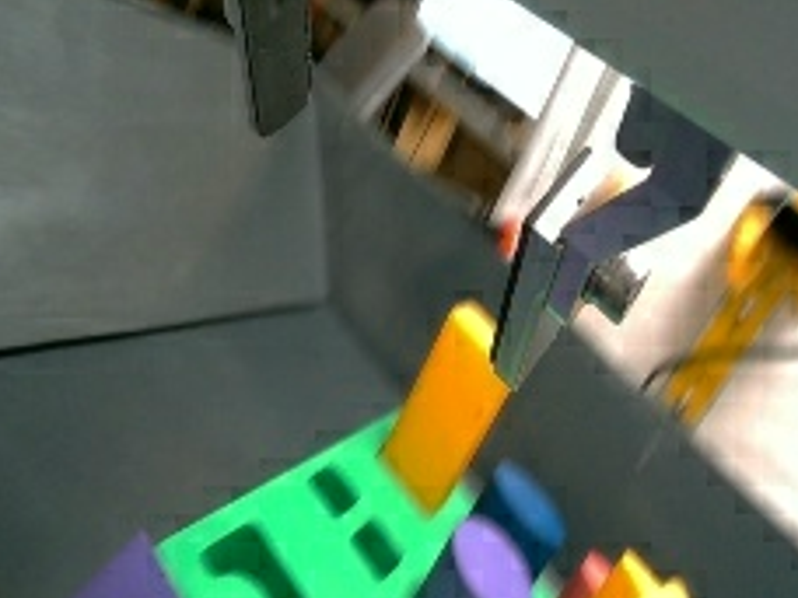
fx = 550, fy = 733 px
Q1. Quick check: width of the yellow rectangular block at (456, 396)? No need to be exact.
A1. 0.05 metres, roughly.

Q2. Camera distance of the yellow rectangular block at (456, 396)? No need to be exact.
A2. It's about 0.36 metres away.

